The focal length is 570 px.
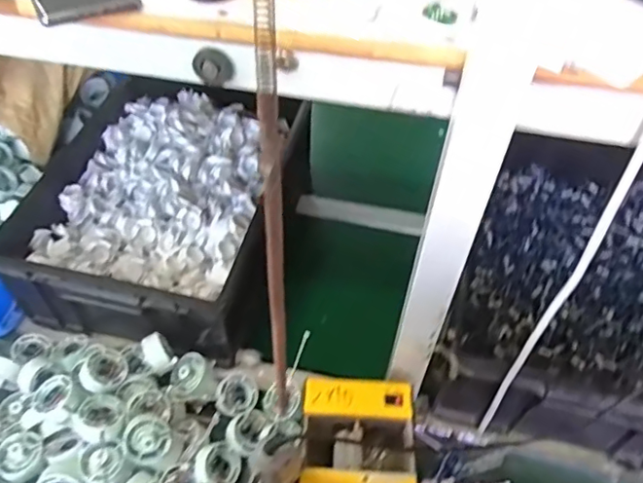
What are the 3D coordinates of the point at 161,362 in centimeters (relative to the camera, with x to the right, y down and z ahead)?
(-21.7, 16.4, 77.2)

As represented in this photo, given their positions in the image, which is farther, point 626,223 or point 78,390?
point 626,223

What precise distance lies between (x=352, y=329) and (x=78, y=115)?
2.082ft

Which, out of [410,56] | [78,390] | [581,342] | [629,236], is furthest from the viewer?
[629,236]

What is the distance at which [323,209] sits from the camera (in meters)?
1.058

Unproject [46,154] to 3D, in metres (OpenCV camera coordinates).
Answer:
(-0.467, -0.148, 0.956)

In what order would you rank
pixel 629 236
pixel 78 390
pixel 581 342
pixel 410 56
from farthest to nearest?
pixel 629 236 > pixel 581 342 > pixel 78 390 > pixel 410 56

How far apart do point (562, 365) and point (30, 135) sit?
2.911 ft

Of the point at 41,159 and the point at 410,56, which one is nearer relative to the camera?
the point at 410,56

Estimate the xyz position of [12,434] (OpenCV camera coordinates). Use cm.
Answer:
(-39.2, 24.4, 72.1)

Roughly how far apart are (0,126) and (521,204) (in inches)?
34.30

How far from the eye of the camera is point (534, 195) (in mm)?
987

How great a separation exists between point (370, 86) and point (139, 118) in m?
0.633

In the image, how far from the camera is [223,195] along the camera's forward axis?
0.873m

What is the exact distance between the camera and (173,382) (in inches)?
30.63

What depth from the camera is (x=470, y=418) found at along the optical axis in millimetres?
795

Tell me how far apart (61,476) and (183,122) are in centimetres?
53.2

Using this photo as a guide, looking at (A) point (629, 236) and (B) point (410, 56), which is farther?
(A) point (629, 236)

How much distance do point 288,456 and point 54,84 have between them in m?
0.756

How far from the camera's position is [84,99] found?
1068 millimetres

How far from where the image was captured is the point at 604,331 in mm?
831

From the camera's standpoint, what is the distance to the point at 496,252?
91.6cm

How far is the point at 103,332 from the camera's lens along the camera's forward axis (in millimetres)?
859
